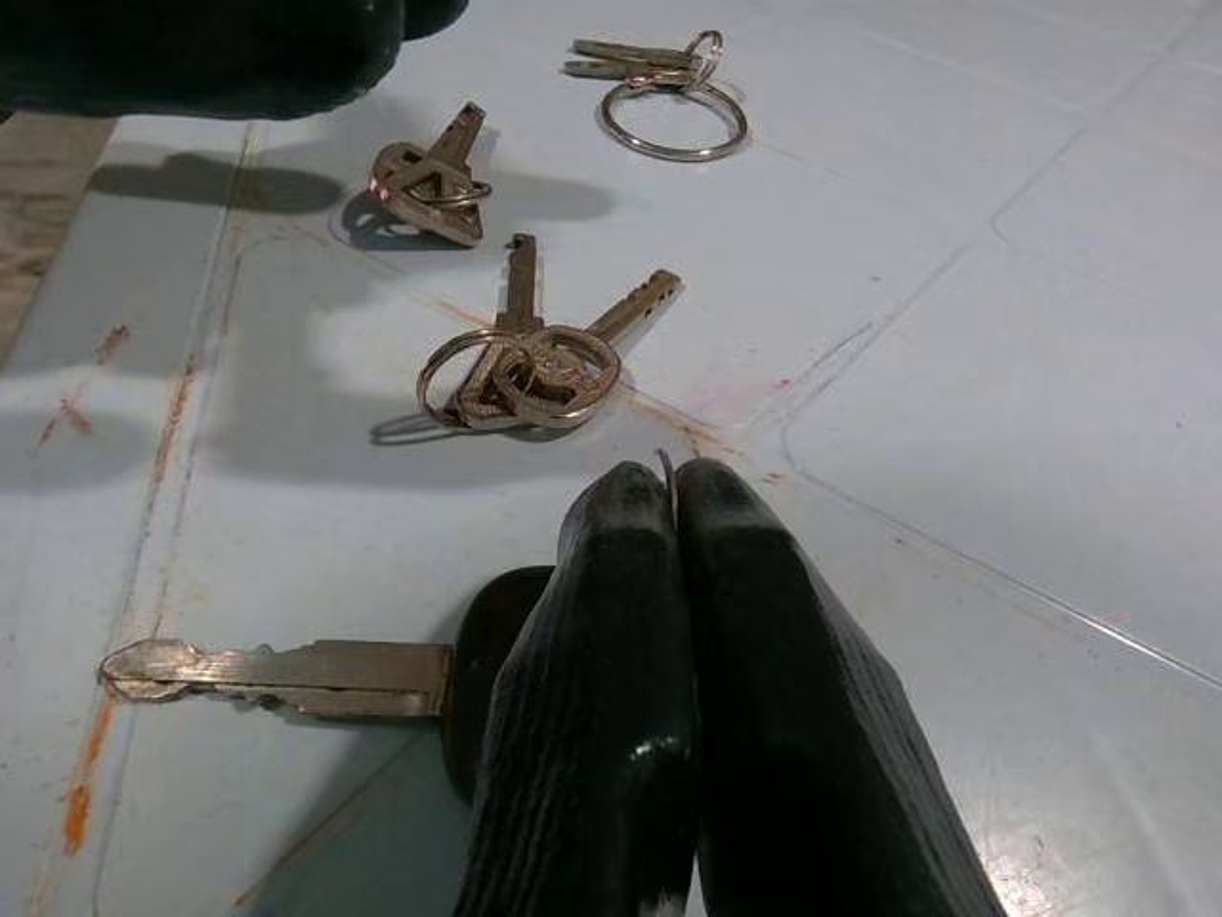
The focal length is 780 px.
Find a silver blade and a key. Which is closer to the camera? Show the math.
Silver blade: at (329, 677), depth ≈ 10.8 cm
Key: at (478, 402), depth ≈ 14.1 cm
Comparison: 10.8 < 14.1
Answer: silver blade
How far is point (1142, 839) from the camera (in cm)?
10.4
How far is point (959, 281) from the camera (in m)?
0.184
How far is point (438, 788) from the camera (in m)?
0.102
